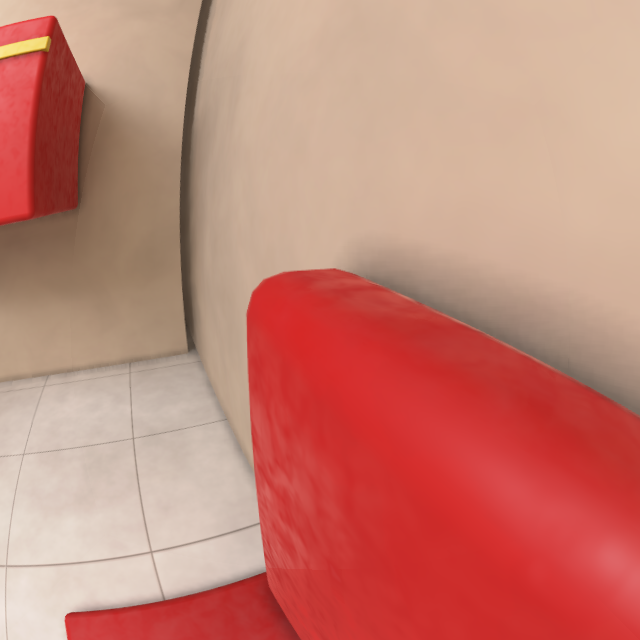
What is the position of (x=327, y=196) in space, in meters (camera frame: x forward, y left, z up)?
(0.342, -0.009, 0.140)

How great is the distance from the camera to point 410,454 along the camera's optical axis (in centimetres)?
11.1

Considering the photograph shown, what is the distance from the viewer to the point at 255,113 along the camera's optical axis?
1.647ft

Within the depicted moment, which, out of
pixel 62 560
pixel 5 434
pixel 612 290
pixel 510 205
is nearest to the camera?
pixel 612 290

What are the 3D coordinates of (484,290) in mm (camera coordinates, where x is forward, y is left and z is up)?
(194, -111, 20)

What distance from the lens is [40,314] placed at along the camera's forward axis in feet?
3.362

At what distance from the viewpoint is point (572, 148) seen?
120 mm

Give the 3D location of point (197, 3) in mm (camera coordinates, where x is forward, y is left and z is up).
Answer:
(833, 547, 1413)

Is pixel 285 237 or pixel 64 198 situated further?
pixel 64 198

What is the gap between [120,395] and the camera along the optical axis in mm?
1103

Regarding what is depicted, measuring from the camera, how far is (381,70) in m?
0.230

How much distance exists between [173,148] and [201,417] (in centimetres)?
109.4

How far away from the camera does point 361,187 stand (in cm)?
28.9

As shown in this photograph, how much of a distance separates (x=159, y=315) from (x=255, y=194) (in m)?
1.042

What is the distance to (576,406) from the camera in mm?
97

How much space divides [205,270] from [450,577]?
108.4 centimetres

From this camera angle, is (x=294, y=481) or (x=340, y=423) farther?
(x=294, y=481)

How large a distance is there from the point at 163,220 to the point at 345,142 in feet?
3.838

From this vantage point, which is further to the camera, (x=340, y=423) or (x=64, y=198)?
(x=64, y=198)

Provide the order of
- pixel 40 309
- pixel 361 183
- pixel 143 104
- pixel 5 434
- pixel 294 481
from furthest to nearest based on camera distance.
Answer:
pixel 40 309, pixel 143 104, pixel 5 434, pixel 361 183, pixel 294 481

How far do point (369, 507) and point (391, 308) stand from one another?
11.3 cm

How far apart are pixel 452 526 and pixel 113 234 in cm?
143.7

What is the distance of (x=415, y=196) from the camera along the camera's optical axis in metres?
0.234
